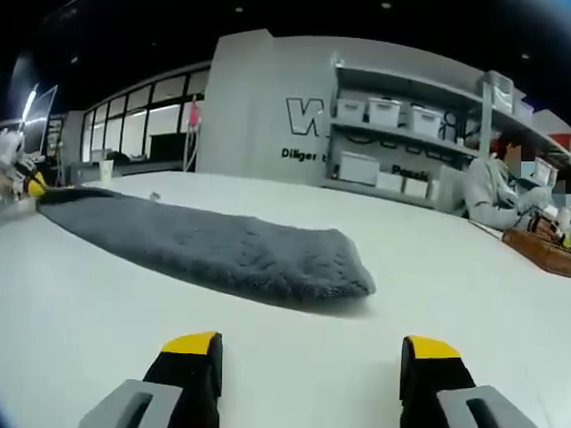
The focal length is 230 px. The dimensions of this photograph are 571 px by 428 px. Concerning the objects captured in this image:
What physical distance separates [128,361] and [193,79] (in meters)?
4.52

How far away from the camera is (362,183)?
6.996ft

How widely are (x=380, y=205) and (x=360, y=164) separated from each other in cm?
150.3

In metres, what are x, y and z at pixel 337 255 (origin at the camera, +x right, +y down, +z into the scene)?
(0.054, 0.043, 0.231)

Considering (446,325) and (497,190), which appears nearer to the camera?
(446,325)

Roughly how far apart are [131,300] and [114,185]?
0.71 metres

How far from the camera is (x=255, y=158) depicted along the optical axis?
2800 millimetres

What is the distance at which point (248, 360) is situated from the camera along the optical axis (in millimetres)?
105

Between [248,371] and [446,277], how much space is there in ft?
0.82

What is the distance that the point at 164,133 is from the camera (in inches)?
150.77

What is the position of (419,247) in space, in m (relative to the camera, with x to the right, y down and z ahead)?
(0.219, 0.052, 0.326)

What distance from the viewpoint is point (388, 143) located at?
231.3 cm

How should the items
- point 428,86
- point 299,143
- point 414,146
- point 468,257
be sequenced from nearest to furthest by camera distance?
1. point 468,257
2. point 428,86
3. point 414,146
4. point 299,143

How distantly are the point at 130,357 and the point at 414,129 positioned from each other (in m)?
2.15

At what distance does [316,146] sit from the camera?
2.57 metres

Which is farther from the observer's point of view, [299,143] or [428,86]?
[299,143]

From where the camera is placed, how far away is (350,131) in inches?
94.92

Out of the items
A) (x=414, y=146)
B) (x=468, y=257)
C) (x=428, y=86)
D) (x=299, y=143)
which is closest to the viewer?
(x=468, y=257)

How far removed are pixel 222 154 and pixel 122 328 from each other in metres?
2.96

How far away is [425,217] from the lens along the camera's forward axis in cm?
61.3

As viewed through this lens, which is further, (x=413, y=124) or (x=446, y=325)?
(x=413, y=124)

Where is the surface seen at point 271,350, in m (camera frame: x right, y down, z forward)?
(-0.009, 0.078, 0.115)

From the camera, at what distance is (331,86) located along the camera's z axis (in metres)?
2.38
